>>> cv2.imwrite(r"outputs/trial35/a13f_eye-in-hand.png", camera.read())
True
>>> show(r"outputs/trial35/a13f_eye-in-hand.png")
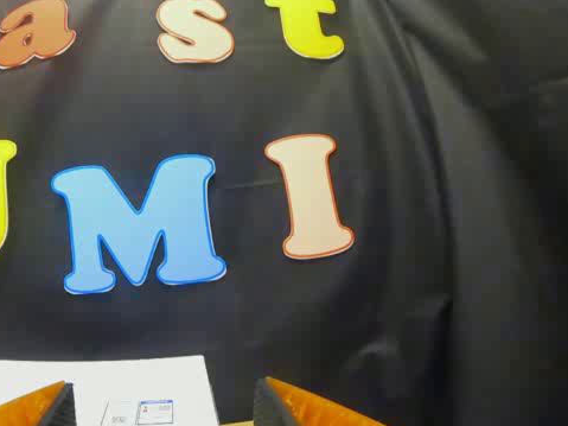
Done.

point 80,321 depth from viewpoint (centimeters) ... 67
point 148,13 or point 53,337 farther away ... point 148,13
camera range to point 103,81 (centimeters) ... 75
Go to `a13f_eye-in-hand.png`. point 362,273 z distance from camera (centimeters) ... 85
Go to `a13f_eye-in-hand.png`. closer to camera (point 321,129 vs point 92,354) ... point 92,354
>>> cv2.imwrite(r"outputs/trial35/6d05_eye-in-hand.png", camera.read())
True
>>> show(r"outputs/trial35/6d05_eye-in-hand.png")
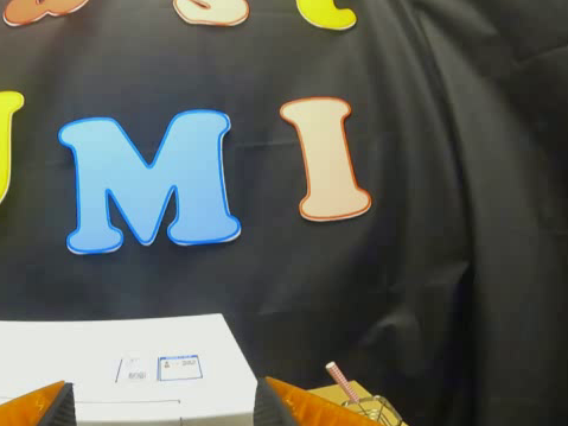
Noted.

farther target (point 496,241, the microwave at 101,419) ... point 496,241
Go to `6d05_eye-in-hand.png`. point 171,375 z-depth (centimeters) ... 33
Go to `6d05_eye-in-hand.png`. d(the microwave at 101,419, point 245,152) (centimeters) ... 62
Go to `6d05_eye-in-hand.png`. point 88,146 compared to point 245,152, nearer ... point 88,146
